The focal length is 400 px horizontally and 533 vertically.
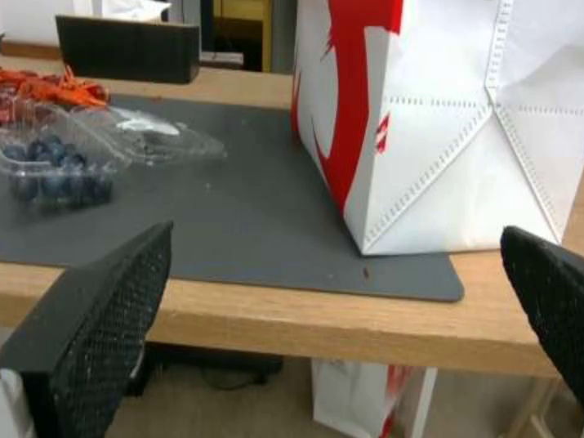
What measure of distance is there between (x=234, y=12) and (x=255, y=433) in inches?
76.27

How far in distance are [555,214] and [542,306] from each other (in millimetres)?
305

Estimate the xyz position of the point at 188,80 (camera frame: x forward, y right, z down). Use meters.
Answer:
(0.749, -0.196, -0.196)

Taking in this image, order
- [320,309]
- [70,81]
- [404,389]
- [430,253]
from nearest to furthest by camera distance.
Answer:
[320,309] → [430,253] → [70,81] → [404,389]

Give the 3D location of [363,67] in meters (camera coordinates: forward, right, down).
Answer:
(0.298, 0.055, -0.086)

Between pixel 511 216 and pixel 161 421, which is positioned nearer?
pixel 511 216

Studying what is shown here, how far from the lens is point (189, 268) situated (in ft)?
0.981

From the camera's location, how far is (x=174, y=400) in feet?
3.920

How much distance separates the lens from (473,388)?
4.253 ft

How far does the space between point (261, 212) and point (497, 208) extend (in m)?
0.209

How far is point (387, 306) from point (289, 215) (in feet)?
0.415

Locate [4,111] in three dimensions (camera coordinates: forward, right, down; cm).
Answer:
(50.3, -36.3, -10.2)

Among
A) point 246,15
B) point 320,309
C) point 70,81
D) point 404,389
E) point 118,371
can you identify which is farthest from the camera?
point 246,15

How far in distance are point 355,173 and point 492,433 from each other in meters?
1.137

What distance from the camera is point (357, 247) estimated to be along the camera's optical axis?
0.334 metres

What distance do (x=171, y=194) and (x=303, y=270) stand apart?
0.159m

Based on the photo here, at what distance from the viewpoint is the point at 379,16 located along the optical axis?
0.273 meters

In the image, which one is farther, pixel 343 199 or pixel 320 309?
pixel 343 199

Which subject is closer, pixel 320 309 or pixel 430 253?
pixel 320 309

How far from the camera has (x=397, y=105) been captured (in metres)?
0.283

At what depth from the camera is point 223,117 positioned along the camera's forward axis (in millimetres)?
598

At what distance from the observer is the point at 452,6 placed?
27.0 centimetres

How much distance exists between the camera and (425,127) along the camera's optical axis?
0.294 m
